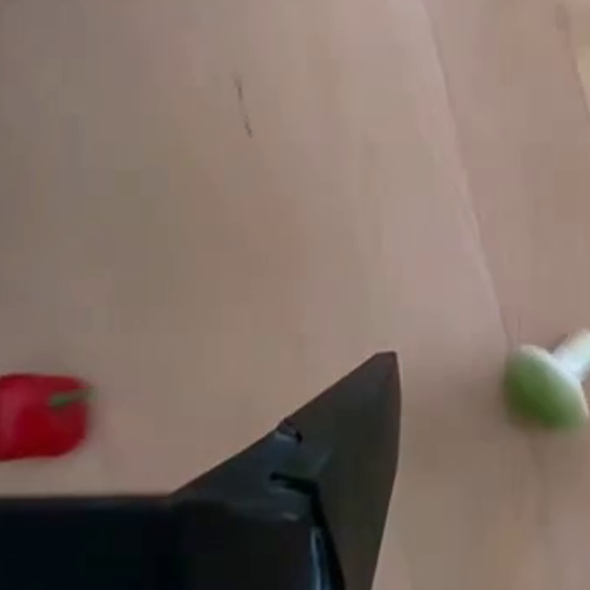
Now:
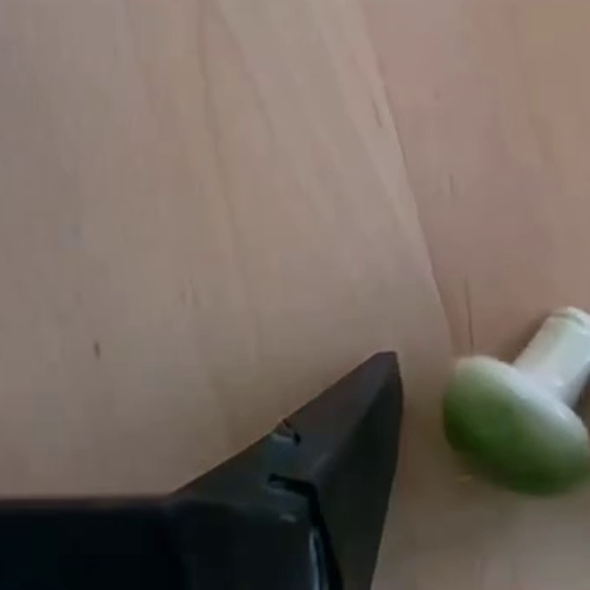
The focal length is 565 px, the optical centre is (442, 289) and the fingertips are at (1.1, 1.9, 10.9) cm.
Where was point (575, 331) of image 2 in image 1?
[581, 336]
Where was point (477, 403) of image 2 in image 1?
[521, 372]
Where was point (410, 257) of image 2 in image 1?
[482, 291]
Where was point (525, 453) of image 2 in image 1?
[549, 402]
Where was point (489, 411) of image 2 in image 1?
[532, 378]
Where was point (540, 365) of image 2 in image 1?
[566, 355]
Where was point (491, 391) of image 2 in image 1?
[535, 366]
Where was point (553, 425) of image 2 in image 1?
[571, 391]
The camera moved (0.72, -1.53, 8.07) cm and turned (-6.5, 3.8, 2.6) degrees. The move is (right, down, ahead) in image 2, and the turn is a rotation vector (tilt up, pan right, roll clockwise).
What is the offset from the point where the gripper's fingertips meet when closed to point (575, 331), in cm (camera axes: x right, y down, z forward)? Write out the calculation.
In image 1: (581, 336)
Lens distortion: small
Corrected for the turn = (581, 336) rotated by (6.5, -3.8, -2.6) degrees = (542, 266)
Parallax in y = 266 - 331 = -65 px
Pixels from centre = 266 - 289 = -23 px
Depth = (focal length · move down - pixels from centre · move ahead) / parallax = (565 · (-1.53) - (-23) · 8.07) / (-65) = (-864.45 - (-185.61)) / (-65) = -678.84 / (-65) = 10.4 cm
Right of the camera = (x - centre x) · depth / focal length = (575 - 442) · 10.4 / 565 = 2.4 cm
Down from the camera = (y - centre y) · depth / focal length = (331 - 289) · 10.4 / 565 = 0.8 cm
Offset = (right, down, depth) - fingertips = (2.4, 0.8, 10.4) - (1.1, 1.9, 10.9) = (1.3, -1.1, -0.5) cm
Between the fingers? maybe
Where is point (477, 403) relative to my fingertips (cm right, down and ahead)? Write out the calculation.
In image 1: (521, 372)
Lens distortion: small
Corrected for the turn = (521, 372) rotated by (6.5, -3.8, -2.6) degrees = (485, 304)
Parallax in y = 304 - 403 = -99 px
Pixels from centre = 304 - 289 = 15 px
Depth = (focal length · move down - pixels from centre · move ahead) / parallax = (565 · (-1.53) - 15 · 8.07) / (-99) = (-864.45 - 121.05) / (-99) = -985.5 / (-99) = 10.0 cm
Right of the camera = (x - centre x) · depth / focal length = (477 - 442) · 10.0 / 565 = 0.6 cm
Down from the camera = (y - centre y) · depth / focal length = (403 - 289) · 10.0 / 565 = 2.0 cm
Offset = (right, down, depth) - fingertips = (0.6, 2.0, 10.0) - (1.1, 1.9, 10.9) = (-0.5, 0.1, -0.9) cm
Between the fingers? yes
